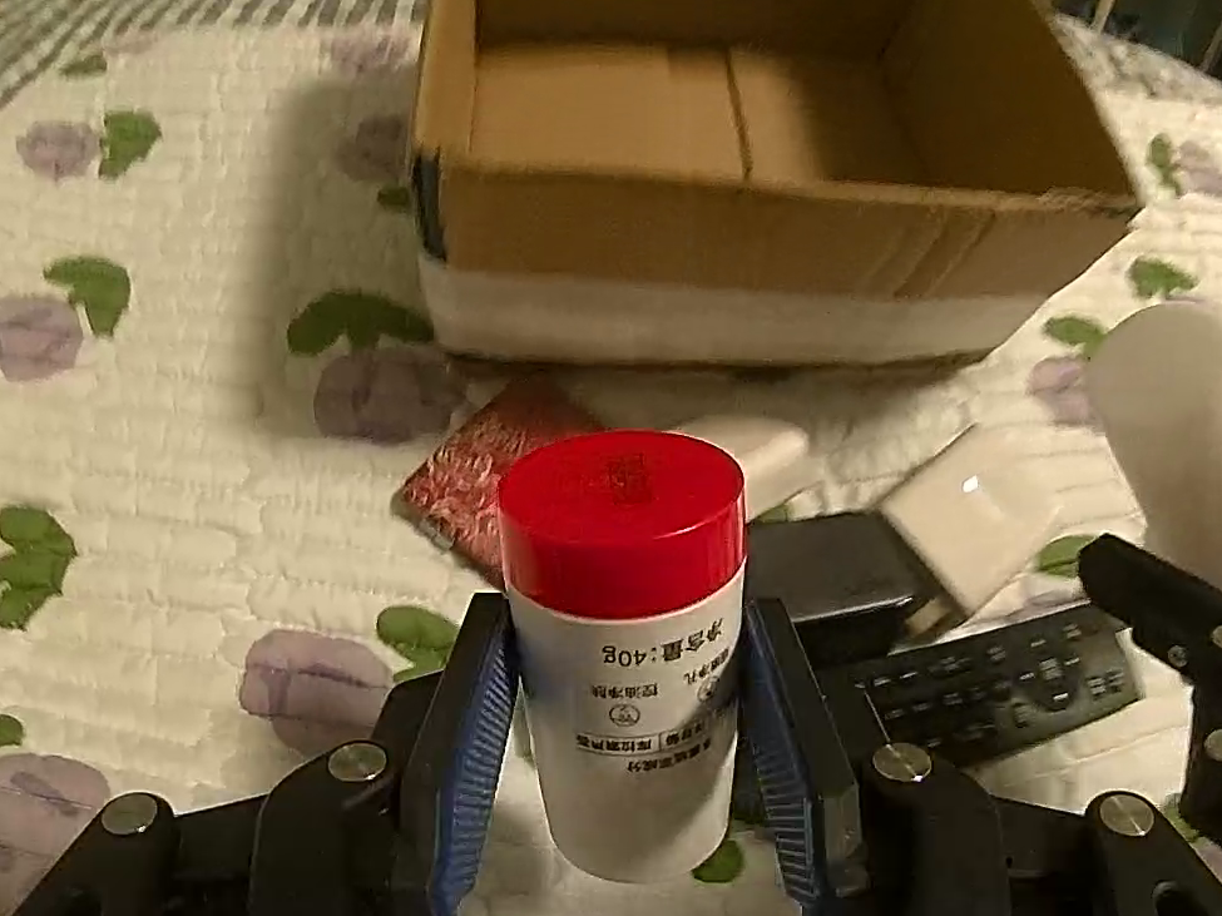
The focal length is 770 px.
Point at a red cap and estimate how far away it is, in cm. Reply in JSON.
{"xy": [616, 524], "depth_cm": 9.4}
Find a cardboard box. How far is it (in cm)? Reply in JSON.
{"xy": [733, 105], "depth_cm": 33.0}
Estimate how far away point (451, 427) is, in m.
0.249
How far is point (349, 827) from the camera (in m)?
0.069
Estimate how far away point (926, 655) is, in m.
0.216
